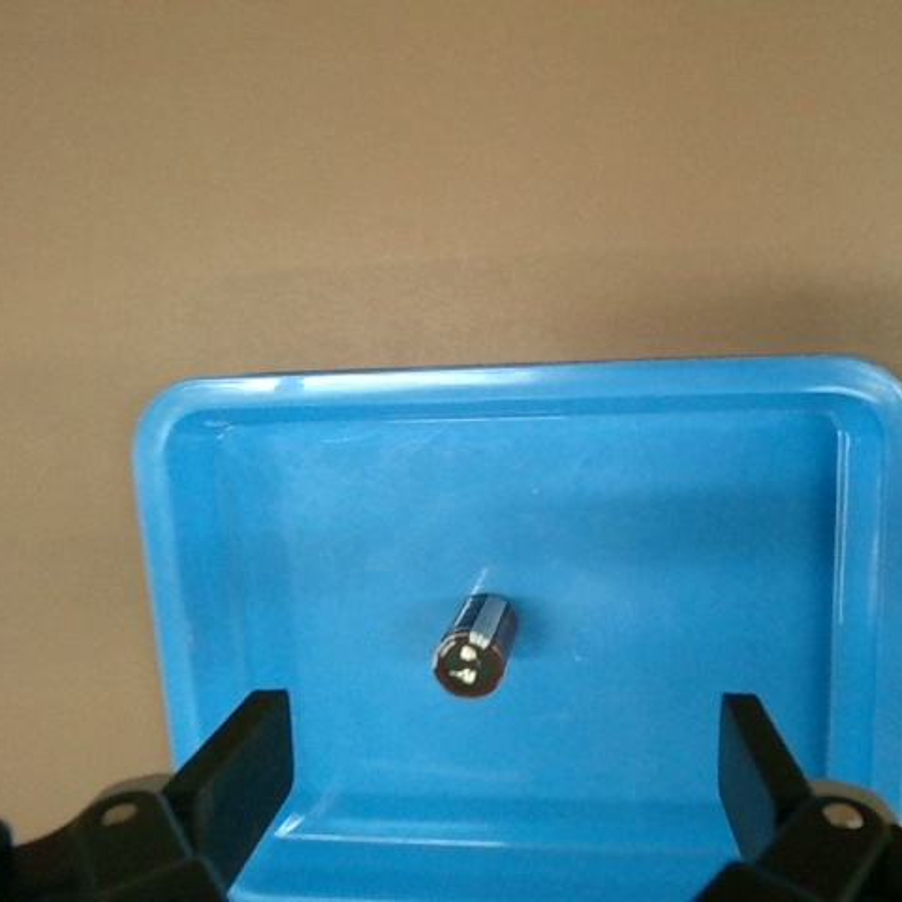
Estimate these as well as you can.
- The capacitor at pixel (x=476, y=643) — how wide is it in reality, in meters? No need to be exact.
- ~0.03 m
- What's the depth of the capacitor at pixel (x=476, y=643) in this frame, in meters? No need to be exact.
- ~0.30 m
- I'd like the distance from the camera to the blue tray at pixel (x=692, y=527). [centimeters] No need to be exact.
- ~33 cm
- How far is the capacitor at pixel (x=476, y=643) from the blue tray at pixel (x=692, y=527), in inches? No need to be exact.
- ~4 in
